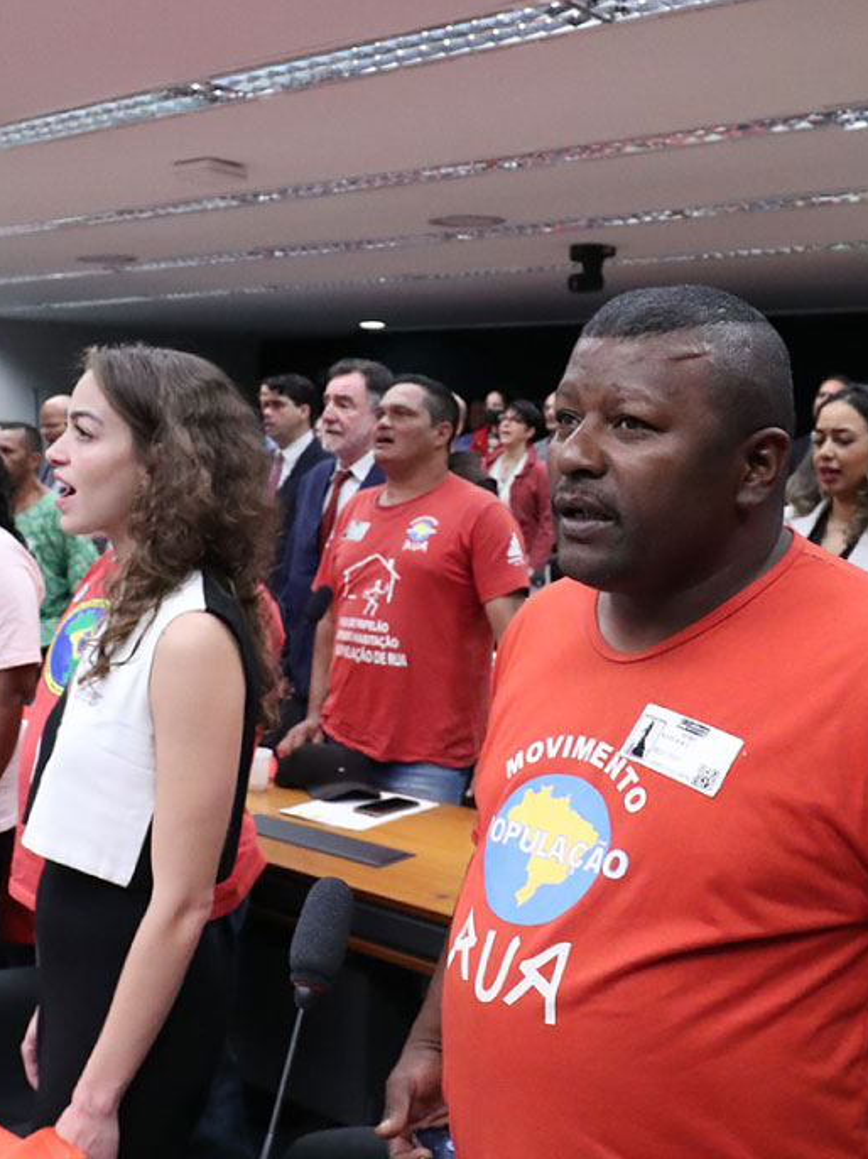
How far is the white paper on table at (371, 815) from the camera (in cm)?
308.6
